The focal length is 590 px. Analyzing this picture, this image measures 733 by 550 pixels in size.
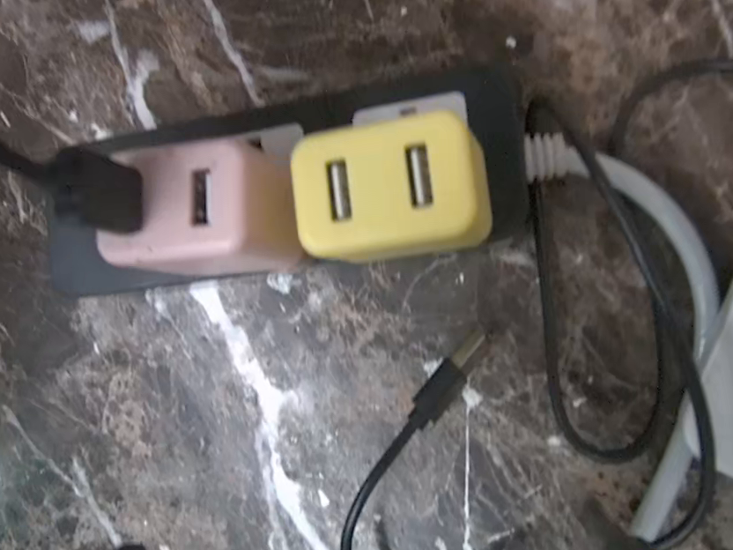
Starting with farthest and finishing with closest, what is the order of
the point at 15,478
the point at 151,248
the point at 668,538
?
the point at 15,478 > the point at 668,538 > the point at 151,248

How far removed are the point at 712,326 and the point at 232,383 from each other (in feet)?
0.511

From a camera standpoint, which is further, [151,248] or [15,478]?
[15,478]

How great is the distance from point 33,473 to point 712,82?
0.275m

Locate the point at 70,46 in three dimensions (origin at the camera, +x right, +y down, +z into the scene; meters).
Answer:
(-0.120, -0.087, 0.237)

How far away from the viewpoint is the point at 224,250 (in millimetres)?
134

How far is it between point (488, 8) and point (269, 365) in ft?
0.449

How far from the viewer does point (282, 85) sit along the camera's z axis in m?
0.212

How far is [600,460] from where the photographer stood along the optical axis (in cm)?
18.2

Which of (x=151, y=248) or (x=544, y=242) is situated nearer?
(x=151, y=248)

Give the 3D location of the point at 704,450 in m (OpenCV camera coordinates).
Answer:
(0.085, 0.041, 0.150)

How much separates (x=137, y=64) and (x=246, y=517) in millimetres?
163

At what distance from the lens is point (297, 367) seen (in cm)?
21.0

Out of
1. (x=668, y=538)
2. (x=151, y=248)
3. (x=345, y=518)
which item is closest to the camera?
(x=151, y=248)

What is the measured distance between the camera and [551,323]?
0.183m

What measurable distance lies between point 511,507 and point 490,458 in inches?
0.59

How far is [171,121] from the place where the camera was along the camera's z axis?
0.224 metres

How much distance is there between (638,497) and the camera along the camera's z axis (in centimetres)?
18.2

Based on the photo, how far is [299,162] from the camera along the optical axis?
0.130m

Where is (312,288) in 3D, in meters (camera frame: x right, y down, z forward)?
(-0.019, 0.004, 0.209)

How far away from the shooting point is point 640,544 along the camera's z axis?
0.092 metres

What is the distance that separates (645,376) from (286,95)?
0.148m

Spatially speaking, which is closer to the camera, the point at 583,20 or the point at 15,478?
the point at 583,20
